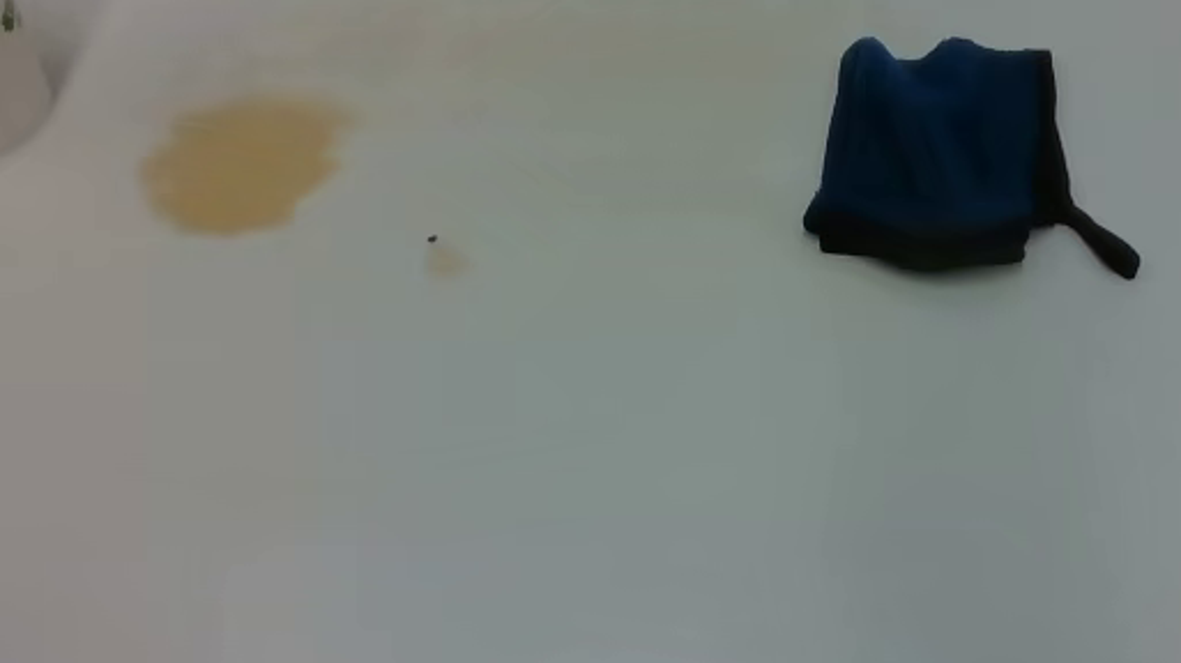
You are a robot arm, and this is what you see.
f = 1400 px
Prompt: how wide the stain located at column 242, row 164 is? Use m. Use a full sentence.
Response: Side to side, the width of the stain located at column 242, row 164 is about 0.085 m.

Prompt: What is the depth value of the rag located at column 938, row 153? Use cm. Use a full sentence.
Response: Measured from the camera, the rag located at column 938, row 153 is 59.7 cm away.

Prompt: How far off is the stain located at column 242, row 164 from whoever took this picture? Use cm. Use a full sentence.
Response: The stain located at column 242, row 164 has a depth from the camera of 62.5 cm.

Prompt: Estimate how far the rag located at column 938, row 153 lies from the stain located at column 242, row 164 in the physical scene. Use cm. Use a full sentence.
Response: The distance of the stain located at column 242, row 164 from the rag located at column 938, row 153 is about 30.5 cm.

